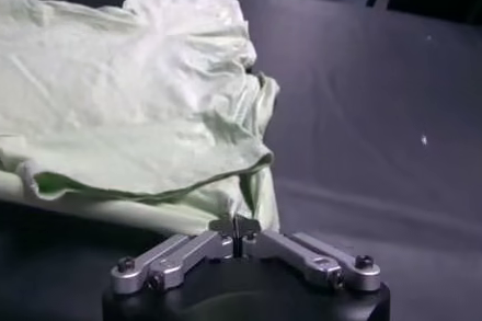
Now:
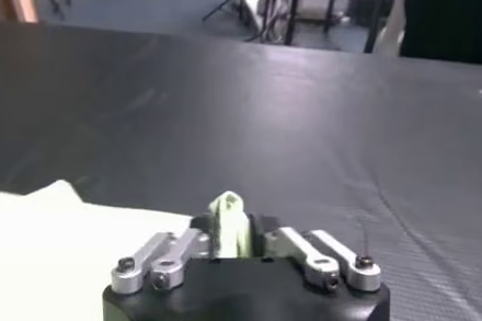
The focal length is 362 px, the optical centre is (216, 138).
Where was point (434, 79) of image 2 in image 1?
[397, 25]
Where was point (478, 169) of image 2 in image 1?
[406, 84]
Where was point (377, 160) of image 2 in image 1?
[339, 73]
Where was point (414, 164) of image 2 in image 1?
[364, 78]
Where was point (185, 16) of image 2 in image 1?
out of view
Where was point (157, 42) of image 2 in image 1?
out of view
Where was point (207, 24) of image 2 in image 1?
out of view
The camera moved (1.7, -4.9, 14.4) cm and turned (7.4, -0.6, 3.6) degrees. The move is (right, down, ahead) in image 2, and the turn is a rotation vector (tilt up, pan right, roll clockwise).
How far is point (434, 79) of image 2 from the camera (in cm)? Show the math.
Match in image 1: (397, 25)
Lens distortion: small
Without the rotation = (397, 25) rotated by (-7.4, 0.6, -3.6) degrees = (390, 63)
Disparity in x = 390 - 434 = -44 px
Pixels from centre = 390 - 216 = 174 px
Depth = (focal length * move right - pixels from centre * move ahead) / disparity = (362 * 1.7 - 174 * 14.4) / (-44) = (615.4 - 2505.6) / (-44) = -1890.2 / (-44) = 43.0 cm
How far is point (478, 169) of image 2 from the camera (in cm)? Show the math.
Match in image 1: (406, 84)
Lens distortion: small
Without the rotation = (406, 84) rotated by (-7.4, 0.6, -3.6) degrees = (406, 119)
Disparity in x = 406 - 478 = -72 px
Pixels from centre = 406 - 216 = 190 px
Depth = (focal length * move right - pixels from centre * move ahead) / disparity = (362 * 1.7 - 190 * 14.4) / (-72) = (615.4 - 2736) / (-72) = -2120.6 / (-72) = 29.5 cm
